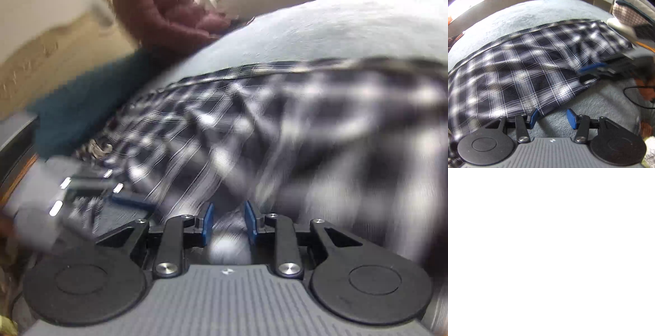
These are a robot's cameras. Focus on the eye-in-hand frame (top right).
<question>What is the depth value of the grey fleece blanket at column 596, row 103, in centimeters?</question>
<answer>about 15.4 centimeters</answer>
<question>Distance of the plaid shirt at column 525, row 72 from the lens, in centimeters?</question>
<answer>about 17.9 centimeters</answer>
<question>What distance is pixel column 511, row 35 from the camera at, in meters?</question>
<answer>about 0.245 meters</answer>
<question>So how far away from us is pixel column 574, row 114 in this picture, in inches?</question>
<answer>about 4.1 inches</answer>
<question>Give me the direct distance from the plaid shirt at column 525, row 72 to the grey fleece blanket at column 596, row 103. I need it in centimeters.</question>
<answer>about 14.4 centimeters</answer>
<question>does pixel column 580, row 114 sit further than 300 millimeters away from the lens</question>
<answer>no</answer>
